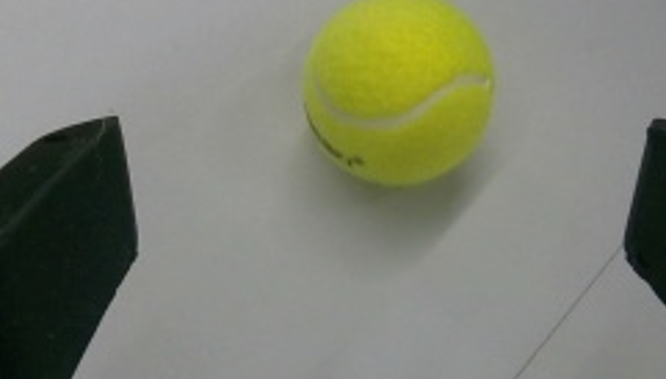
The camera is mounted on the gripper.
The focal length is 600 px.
Q: What depth would a depth sensor at the camera report for the spot at pixel [554, 289]?
A: 21.2 cm.
Q: Find the real distance, not the image one, between the spot at pixel [87, 78] and the spot at pixel [142, 56].
A: 2.4 cm.
Q: distance camera the spot at pixel [263, 219]
A: 22.1 cm.
Q: What's the distance from my viewpoint to the spot at pixel [42, 355]?
A: 7.5 cm.
Q: How far back from the lens is the spot at pixel [87, 78]?
A: 25.0 cm.
Q: The spot at pixel [142, 56] and the spot at pixel [305, 363]: which one is nearer to the camera?
A: The spot at pixel [305, 363].
